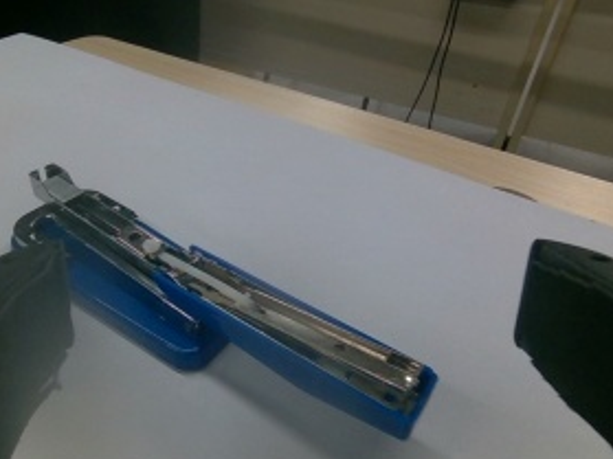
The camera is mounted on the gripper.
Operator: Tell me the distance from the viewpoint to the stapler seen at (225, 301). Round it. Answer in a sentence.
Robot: By my estimate, the stapler seen at (225, 301) is 7 inches from the camera.
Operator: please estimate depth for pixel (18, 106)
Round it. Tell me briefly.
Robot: In camera coordinates, pixel (18, 106) has a depth of 15 inches.
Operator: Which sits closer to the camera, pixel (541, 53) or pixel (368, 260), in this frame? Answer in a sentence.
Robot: Comparing pixel (541, 53) and pixel (368, 260), the smaller distance from the camera belongs to pixel (368, 260).
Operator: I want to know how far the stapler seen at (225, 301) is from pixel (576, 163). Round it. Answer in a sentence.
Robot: The segment joining the stapler seen at (225, 301) and pixel (576, 163) has a length of 55 inches.
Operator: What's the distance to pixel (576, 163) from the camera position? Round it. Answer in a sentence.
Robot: In this image, the depth of pixel (576, 163) is roughly 53 inches.
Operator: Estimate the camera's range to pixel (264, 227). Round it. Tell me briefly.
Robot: The z-distance from the camera to pixel (264, 227) is 11 inches.
